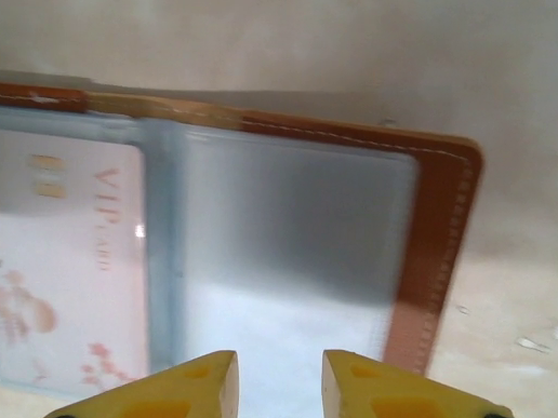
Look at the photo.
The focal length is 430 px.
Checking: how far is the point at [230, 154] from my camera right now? 10.5cm.
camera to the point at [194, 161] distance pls 10.6cm.
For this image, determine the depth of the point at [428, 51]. 10.4cm.
